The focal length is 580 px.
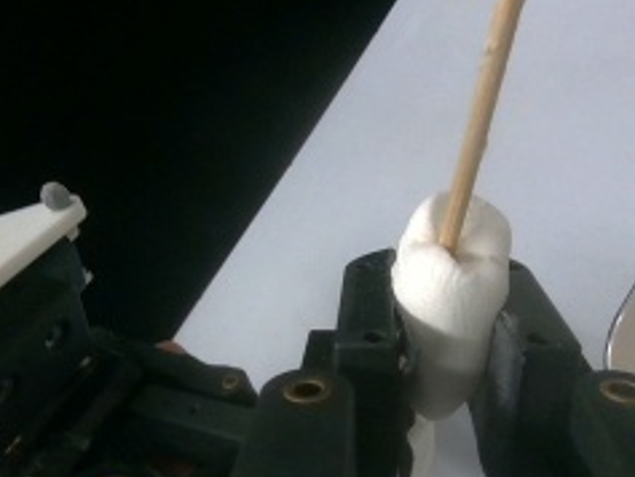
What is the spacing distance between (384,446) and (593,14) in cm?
27.2

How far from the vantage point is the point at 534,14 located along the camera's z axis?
0.32m

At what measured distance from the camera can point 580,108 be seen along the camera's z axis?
25.2cm

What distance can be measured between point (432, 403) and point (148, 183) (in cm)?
99.7

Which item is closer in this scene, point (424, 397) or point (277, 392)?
point (277, 392)

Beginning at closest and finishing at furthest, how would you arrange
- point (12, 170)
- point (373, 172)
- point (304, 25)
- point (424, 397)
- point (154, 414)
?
point (424, 397) < point (154, 414) < point (373, 172) < point (12, 170) < point (304, 25)

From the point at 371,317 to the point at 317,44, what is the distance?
105.8cm

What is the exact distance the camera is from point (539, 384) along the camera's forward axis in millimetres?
75

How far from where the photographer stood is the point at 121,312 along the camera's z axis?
1.07 meters

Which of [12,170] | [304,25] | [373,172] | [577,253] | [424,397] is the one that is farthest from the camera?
[304,25]

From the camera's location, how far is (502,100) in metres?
0.30

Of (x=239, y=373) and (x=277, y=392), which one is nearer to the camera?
(x=277, y=392)

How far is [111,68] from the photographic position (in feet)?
3.20

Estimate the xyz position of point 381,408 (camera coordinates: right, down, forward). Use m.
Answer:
(0.009, 0.023, 0.078)

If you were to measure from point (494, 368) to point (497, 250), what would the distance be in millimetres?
18

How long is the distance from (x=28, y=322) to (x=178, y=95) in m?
0.92

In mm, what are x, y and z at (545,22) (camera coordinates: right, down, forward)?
(121, -115, 304)

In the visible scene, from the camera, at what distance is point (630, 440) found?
0.190 ft

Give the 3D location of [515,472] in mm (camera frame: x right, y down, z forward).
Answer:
(28, 33, 78)

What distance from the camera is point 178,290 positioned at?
109.6 cm

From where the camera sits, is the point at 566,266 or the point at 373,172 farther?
the point at 373,172

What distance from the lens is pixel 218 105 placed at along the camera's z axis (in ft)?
3.43

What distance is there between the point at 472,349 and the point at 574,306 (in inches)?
5.32
